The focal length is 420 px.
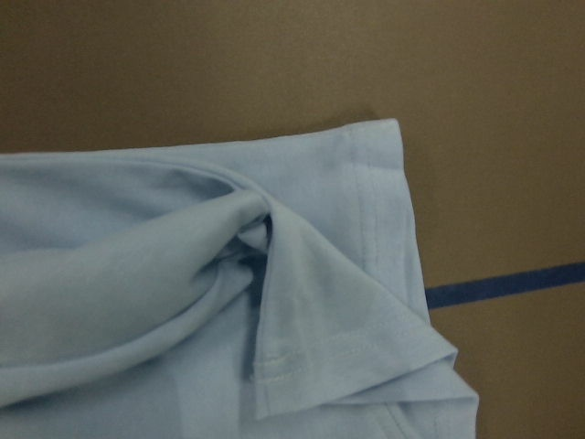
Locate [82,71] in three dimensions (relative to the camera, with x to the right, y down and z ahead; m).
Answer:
(-0.082, -0.057, 0.163)

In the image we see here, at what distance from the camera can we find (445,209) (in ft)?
0.625

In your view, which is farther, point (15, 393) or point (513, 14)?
point (513, 14)

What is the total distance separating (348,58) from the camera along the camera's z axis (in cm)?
18.2

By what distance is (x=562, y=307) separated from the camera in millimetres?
201

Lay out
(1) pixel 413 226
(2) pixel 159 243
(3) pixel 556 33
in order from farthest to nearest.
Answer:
1. (3) pixel 556 33
2. (1) pixel 413 226
3. (2) pixel 159 243

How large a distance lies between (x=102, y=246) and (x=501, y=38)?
19.2 cm

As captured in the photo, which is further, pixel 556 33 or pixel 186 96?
pixel 556 33

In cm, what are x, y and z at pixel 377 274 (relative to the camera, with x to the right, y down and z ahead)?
(3.5, 2.4, 17.5)

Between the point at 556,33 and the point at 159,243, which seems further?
the point at 556,33

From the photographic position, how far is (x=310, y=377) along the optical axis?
16.7 cm

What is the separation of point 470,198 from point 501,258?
0.032m

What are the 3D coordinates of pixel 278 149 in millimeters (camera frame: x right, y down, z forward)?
(-6, -27, 167)

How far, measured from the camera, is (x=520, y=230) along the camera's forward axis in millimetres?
197

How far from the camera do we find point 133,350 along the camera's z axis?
0.460ft

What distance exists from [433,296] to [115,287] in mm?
132

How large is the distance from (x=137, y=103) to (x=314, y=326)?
0.113m

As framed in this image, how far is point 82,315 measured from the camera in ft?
0.426

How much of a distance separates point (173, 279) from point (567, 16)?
21.6 centimetres

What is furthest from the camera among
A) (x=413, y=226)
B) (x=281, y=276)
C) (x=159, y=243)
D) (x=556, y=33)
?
(x=556, y=33)

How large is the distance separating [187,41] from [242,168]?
57 millimetres

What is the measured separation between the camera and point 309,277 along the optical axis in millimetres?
162

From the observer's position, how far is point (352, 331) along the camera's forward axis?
0.560ft
